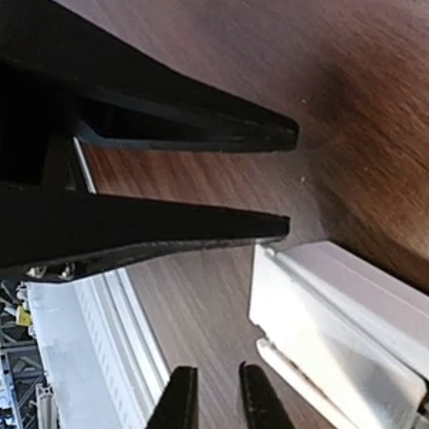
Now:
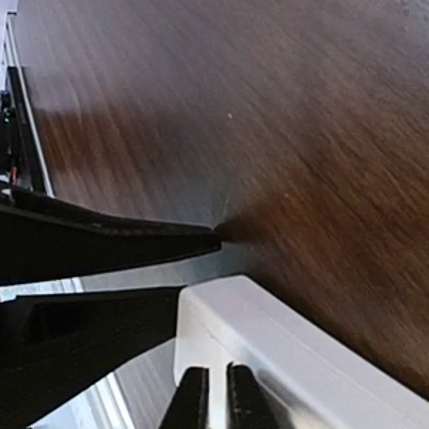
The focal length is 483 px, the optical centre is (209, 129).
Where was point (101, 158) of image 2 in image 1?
[157, 159]
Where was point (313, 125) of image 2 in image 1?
[391, 101]
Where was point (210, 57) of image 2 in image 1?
[281, 48]
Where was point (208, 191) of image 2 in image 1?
[281, 175]
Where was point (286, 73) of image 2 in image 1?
[361, 55]
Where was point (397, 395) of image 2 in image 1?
out of view
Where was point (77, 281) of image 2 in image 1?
[128, 285]
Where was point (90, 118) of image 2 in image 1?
hidden
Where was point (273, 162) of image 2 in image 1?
[351, 139]
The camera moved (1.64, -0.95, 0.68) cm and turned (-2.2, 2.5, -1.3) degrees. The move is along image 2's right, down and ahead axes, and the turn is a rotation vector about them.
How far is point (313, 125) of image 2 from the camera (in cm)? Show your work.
Same point in image 1: (391, 101)
Lens distortion: too large to triangulate
Depth ≈ 10.8 cm
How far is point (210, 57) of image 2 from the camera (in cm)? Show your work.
Same point in image 1: (281, 48)
Lens distortion: small
With the camera's turn undone = (281, 48) rotated by (2.2, -2.5, 1.3) degrees = (262, 31)
Shift in x = 262 - 210 = 52 px
Pixels from centre = 262 - 209 = 53 px
Depth = (focal length · move right - pixels from centre · move ahead) / shift = (483 · 1.64 - 53 · 0.68) / 52 = (792.12 - 36.04) / 52 = 756.08 / 52 = 14.5 cm
